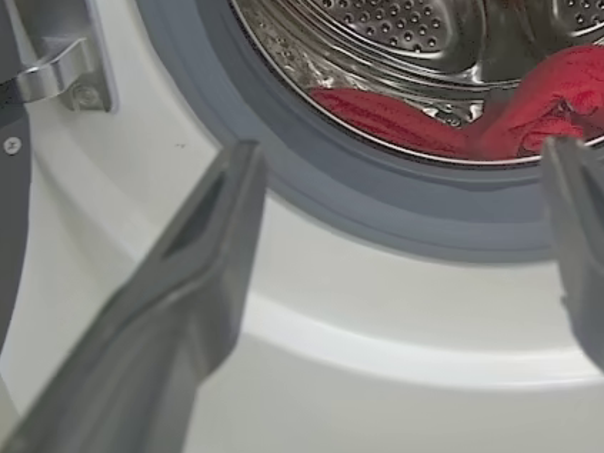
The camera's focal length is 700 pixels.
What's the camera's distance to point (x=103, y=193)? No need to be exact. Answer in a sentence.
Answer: In camera coordinates, point (x=103, y=193) has a depth of 0.41 m.
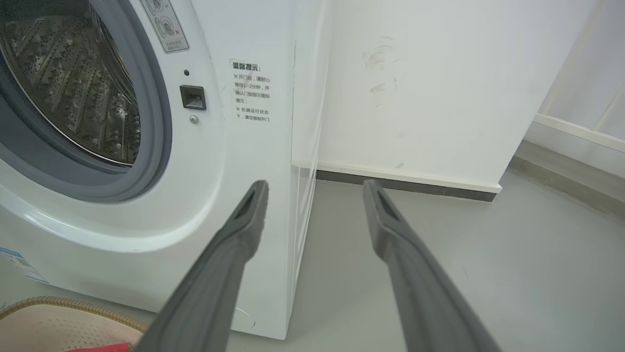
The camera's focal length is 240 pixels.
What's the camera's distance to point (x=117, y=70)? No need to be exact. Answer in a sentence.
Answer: In camera coordinates, point (x=117, y=70) has a depth of 0.59 m.
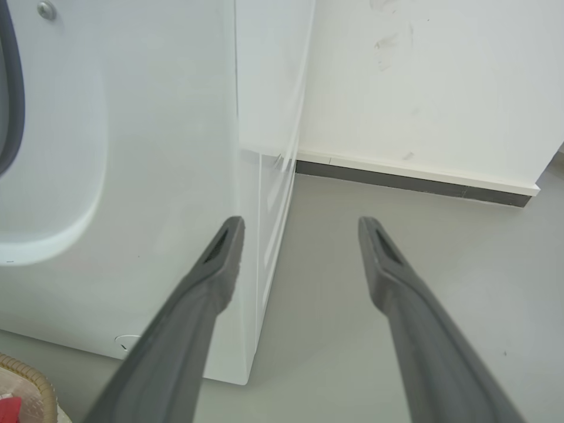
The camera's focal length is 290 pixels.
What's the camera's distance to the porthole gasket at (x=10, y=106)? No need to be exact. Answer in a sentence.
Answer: In camera coordinates, the porthole gasket at (x=10, y=106) has a depth of 0.19 m.
